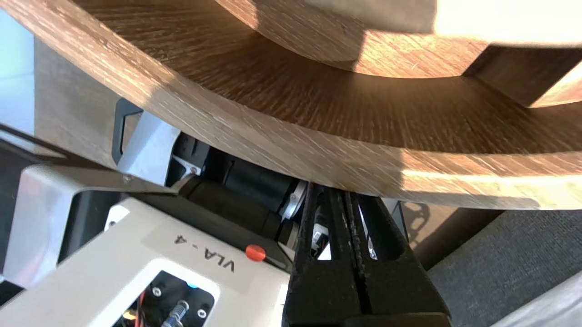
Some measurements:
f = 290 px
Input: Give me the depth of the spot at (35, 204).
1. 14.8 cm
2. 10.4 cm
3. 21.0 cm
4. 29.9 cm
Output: 4
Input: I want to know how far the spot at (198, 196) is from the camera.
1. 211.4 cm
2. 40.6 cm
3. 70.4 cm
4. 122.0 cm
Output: 2
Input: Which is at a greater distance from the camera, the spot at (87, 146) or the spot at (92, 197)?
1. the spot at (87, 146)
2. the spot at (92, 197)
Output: 1
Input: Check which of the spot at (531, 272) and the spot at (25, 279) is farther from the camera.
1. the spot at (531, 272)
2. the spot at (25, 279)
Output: 1
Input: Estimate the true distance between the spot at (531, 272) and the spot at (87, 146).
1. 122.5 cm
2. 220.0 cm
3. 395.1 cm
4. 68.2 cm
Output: 1
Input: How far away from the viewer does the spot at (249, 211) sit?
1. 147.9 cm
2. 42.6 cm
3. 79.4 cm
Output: 2
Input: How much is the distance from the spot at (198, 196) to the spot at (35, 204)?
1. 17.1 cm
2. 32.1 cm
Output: 1
